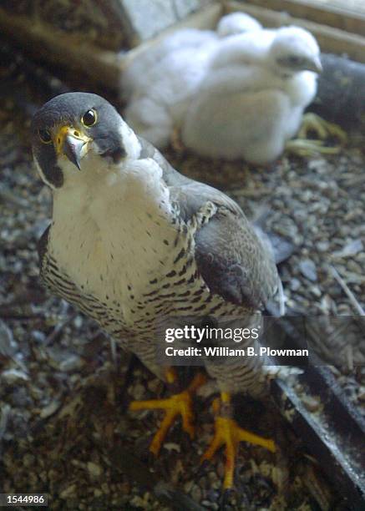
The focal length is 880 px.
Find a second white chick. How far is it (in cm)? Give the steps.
Position in the image: (174, 76)
Edges: (130, 124), (234, 12)
Apparent span = √((234 - 130)² + (124 - 12)²) = 153 px
True span ≈ 17.6 cm
Depth = focal length × true span / apparent span = 880 × 17.6 / 153 = 101.2 cm
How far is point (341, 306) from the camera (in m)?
0.851
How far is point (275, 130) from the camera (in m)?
0.965
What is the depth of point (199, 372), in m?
0.827
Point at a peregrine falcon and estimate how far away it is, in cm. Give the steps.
Position in the image: (149, 250)
Edges: (55, 99), (272, 450)
Apparent span = √((272 - 55)² + (450 - 99)²) = 413 px
True span ≈ 30.5 cm
Depth = focal length × true span / apparent span = 880 × 30.5 / 413 = 65.0 cm
